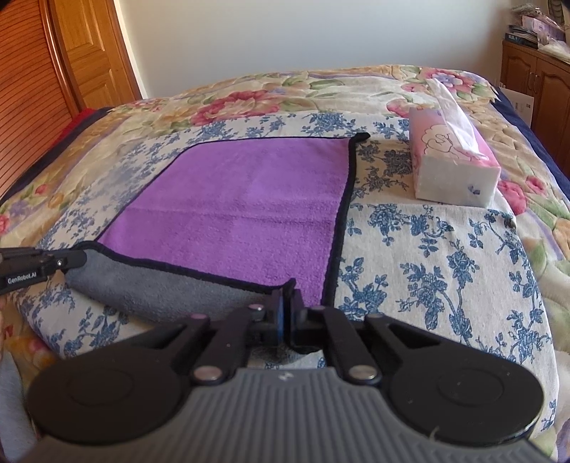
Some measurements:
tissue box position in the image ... [452, 160]
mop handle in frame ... No.
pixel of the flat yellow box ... Flat yellow box not visible.
